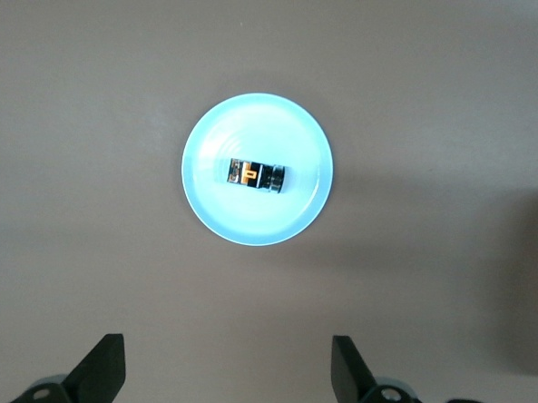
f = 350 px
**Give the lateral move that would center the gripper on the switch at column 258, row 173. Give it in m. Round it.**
Right: 0.02 metres.

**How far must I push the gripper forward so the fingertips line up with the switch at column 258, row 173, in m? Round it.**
Approx. 0.26 metres.

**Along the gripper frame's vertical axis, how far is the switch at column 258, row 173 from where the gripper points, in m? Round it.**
Up: 0.10 metres.

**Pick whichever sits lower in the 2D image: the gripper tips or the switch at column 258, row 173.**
The gripper tips.

